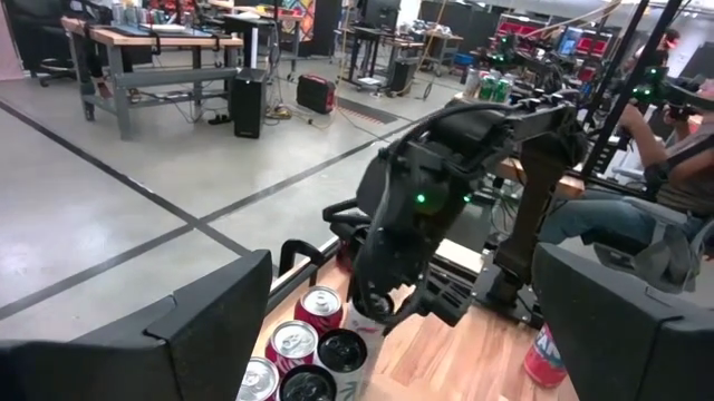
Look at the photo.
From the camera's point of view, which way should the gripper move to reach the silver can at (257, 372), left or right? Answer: left
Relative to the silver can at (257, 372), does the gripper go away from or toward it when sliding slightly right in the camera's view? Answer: away from
